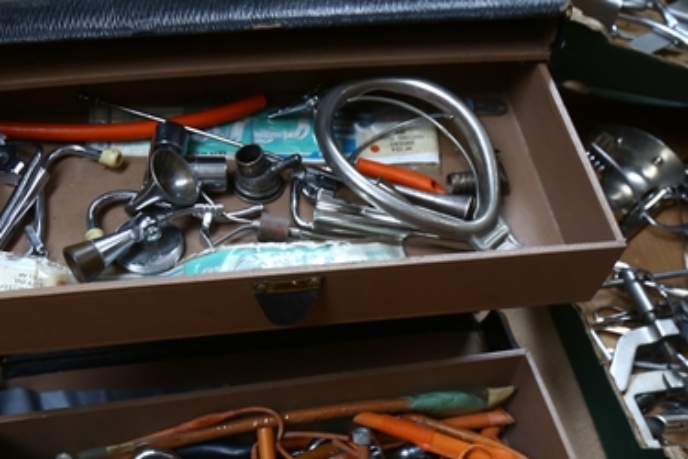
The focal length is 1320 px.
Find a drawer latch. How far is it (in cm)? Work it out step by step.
Pixel: (287, 298)
Opposite edges: (257, 302), (320, 292)
Span in pixels = sqrt((320 - 257)^2 + (302 - 292)^2) = 64 px
True span: about 3.7 cm
Depth = focal length * true span / span in pixels = 1320 * 3.7 / 64 = 76.3 cm
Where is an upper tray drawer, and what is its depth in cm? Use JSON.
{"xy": [237, 300], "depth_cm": 76.4}
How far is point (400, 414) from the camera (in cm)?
94.5
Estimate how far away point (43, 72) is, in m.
0.803
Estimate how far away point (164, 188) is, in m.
0.826
